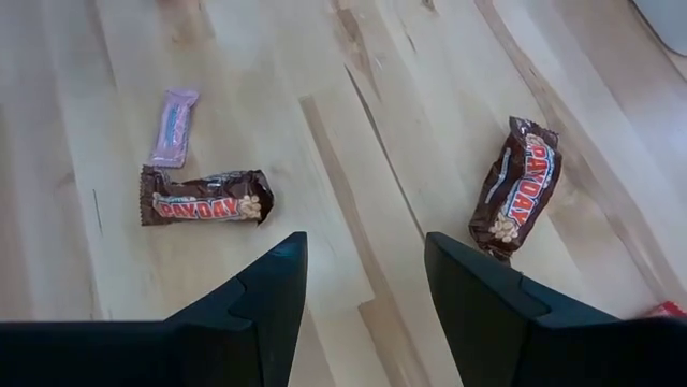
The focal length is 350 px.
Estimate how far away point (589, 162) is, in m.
0.244
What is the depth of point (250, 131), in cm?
26.0
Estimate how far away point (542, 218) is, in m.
0.236
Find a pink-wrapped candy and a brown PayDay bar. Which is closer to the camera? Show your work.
Pink-wrapped candy: pixel (167, 155), depth ≈ 25.5 cm
Brown PayDay bar: pixel (521, 181), depth ≈ 21.7 cm
Comparison: 21.7 < 25.5
Closer: brown PayDay bar
